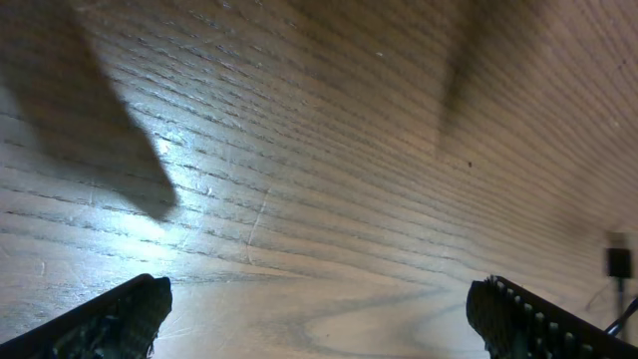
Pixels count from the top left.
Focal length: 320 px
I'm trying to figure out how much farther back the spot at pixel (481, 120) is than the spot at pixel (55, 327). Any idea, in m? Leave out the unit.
0.067
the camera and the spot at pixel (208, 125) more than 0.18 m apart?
no
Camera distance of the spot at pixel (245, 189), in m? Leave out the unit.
0.110
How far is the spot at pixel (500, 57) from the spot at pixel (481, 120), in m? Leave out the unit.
0.025
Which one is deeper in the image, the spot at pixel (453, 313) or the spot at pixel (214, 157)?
spot at pixel (453, 313)
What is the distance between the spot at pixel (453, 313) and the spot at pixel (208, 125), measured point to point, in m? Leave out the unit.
0.221
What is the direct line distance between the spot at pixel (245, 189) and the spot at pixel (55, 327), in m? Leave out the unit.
0.060
